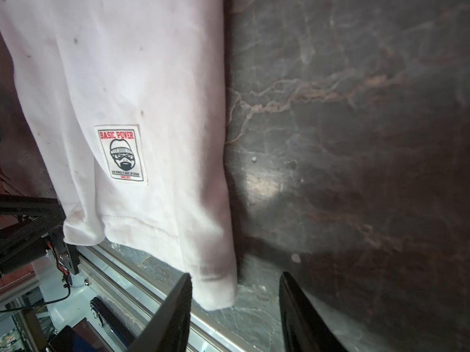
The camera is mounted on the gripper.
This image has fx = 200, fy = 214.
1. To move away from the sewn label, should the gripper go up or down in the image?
down
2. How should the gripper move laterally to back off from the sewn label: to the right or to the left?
right
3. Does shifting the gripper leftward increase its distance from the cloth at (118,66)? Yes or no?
no
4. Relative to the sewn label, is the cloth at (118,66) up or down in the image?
up
